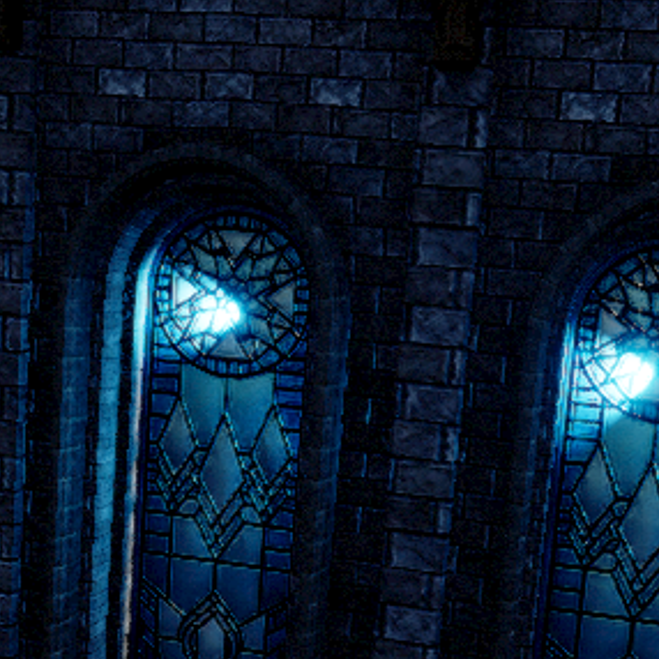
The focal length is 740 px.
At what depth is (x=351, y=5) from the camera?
4725 mm

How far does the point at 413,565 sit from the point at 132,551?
225 centimetres

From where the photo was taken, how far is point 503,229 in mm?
4507

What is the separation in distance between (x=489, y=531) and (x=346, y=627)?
118 cm

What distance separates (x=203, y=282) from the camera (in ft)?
17.9

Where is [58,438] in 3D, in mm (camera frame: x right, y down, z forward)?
(-1726, 725, 5014)

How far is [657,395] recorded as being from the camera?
4.64 m

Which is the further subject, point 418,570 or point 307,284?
point 307,284

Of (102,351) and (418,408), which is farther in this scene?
(102,351)

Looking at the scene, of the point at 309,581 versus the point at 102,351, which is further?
the point at 102,351

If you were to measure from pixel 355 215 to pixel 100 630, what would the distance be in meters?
3.42

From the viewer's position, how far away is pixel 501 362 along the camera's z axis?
453cm

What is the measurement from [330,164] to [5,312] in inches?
96.1

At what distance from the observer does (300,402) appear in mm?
5285

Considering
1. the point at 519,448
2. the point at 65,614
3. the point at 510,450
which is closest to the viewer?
the point at 519,448

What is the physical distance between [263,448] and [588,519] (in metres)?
2.34

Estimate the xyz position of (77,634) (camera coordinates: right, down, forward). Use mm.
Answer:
(-1726, 2137, 5271)

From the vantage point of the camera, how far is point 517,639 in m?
4.48

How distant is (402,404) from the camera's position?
4.63m

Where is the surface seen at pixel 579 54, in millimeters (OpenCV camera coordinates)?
(1512, -1643, 4366)

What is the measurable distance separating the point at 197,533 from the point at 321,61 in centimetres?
340

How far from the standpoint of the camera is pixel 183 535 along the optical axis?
555cm

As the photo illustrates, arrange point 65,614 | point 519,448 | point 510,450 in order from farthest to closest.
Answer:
point 65,614, point 510,450, point 519,448
